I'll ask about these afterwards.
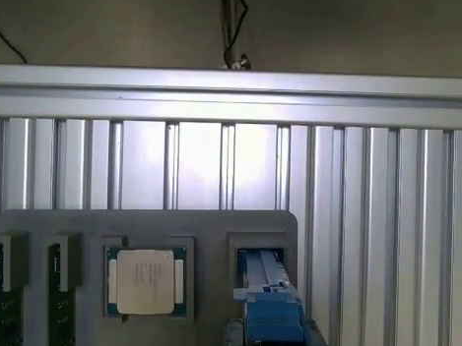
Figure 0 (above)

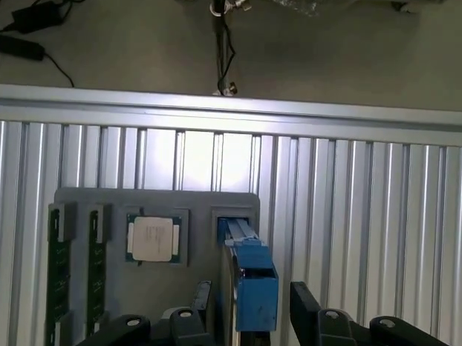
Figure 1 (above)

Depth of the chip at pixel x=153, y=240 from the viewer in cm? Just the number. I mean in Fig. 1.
27.5
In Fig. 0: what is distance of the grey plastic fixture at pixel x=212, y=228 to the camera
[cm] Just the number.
26.5
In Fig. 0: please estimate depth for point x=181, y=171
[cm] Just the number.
27.5
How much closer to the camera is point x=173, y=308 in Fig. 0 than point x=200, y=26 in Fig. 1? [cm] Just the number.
91.3
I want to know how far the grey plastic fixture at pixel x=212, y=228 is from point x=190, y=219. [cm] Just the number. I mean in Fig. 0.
1.6
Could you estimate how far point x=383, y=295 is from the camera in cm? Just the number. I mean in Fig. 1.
30.4
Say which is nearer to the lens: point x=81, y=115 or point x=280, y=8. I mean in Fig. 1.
point x=81, y=115
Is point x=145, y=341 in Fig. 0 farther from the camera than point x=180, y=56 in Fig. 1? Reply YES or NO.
NO
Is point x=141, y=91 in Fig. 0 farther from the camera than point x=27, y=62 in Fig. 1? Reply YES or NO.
NO
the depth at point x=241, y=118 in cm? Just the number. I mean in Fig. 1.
30.7
